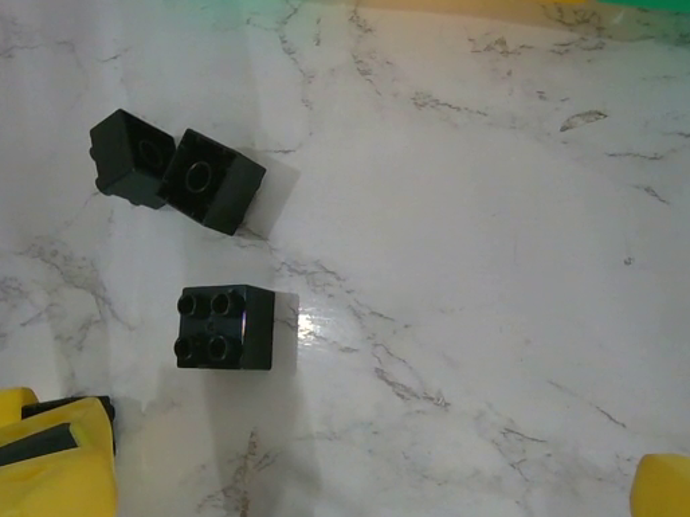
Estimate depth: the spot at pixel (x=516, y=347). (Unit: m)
About 0.169 metres.
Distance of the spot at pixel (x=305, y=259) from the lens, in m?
About 0.211 metres.
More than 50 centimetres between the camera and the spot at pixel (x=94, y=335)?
No.
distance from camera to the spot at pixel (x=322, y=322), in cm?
About 20.2 centimetres.
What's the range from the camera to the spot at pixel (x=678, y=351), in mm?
About 149 millimetres.
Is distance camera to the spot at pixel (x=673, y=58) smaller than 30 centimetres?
Yes.
